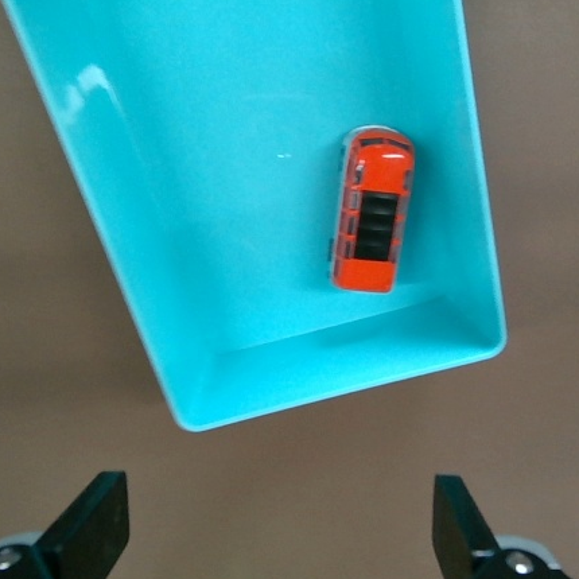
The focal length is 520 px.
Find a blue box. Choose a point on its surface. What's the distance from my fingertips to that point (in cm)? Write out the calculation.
Where the fingertips would meet: pixel (285, 486), depth ≈ 16.4 cm
Blue box: pixel (203, 93), depth ≈ 39.0 cm
Forward = object depth - fingertip depth = 39.0 - 16.4 = 22.6 cm
Right of the fingertips ≈ -7.6 cm
Down from the fingertips ≈ -21.3 cm
Distance = √(forward² + right² + down²) = √(22.6² + (-7.6)² + (-21.3)²) = 32.0 cm
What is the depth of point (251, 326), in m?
0.457
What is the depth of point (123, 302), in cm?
44.1
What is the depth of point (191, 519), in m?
0.523
